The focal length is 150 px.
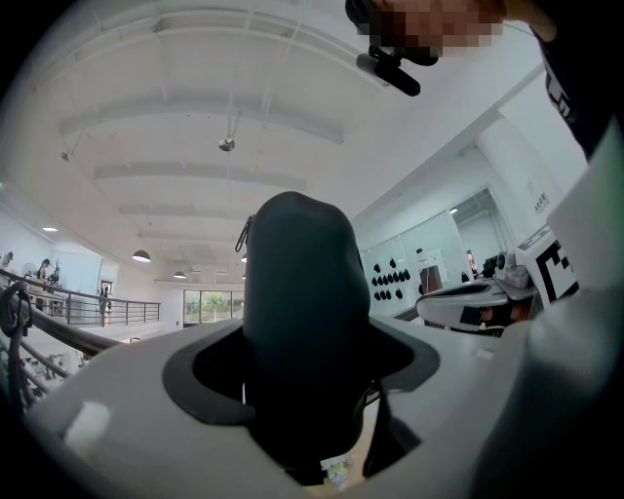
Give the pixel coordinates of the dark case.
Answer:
(296, 311)

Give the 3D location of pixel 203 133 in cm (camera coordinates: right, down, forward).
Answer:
(-191.0, -206.8, 189.9)

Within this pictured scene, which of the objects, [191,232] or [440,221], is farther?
[191,232]

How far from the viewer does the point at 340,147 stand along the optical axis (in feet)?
7.910

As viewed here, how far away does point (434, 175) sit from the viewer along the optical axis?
252.3cm

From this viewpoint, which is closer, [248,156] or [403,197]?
[248,156]

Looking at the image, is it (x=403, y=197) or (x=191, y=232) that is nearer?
(x=403, y=197)

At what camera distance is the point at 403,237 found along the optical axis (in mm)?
3431

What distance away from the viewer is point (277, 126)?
194.7cm

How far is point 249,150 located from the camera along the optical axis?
8.212 ft

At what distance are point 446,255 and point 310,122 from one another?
12.114 ft

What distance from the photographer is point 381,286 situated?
3.899m

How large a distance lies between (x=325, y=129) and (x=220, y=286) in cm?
743.8

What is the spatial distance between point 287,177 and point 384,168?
2.458m

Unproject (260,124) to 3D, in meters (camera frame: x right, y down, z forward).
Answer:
(-0.769, -1.962, 1.871)

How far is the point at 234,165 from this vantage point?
9.079 feet

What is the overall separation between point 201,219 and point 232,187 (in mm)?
1736

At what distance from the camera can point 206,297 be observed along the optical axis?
616.1cm
